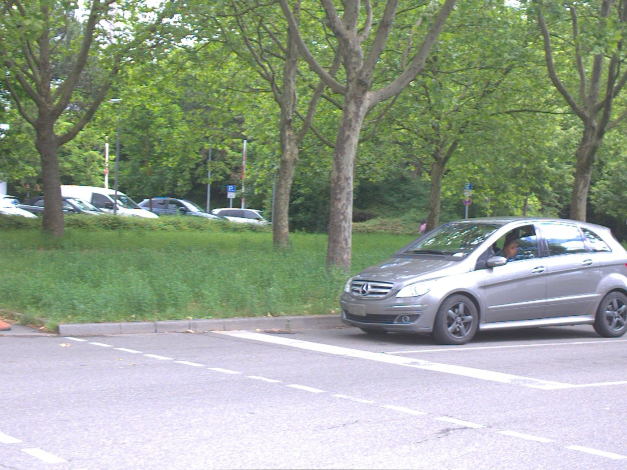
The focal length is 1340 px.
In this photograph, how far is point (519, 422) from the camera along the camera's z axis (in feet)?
33.7

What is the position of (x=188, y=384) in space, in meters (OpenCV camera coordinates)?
(-1.11, 1.32, 11.93)

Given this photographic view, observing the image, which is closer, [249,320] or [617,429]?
[617,429]

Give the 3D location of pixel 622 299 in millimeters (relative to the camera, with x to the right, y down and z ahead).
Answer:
(4115, 862, 17917)

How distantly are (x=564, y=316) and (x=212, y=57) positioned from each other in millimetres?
27254

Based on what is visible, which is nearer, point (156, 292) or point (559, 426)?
point (559, 426)

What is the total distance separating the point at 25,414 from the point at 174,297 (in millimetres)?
7959

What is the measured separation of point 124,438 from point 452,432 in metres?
2.38

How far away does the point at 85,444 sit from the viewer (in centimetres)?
883

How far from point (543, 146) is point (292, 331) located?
51.9 metres

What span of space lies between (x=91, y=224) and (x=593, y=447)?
113ft

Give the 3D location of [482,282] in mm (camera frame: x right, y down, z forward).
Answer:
(2072, 585, 16481)

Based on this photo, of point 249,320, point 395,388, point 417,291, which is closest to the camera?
point 395,388

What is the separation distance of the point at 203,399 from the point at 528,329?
6.86m

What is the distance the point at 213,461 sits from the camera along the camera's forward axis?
329 inches

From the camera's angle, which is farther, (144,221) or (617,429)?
(144,221)

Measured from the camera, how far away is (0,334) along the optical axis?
16.0 meters

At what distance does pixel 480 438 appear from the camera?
9455 mm

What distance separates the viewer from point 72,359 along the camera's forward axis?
1373 centimetres

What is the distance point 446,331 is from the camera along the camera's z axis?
16.2 m

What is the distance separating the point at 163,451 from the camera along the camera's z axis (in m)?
8.61

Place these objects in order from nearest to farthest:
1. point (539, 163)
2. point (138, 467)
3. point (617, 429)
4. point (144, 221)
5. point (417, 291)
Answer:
1. point (138, 467)
2. point (617, 429)
3. point (417, 291)
4. point (144, 221)
5. point (539, 163)

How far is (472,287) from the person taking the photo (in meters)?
16.4
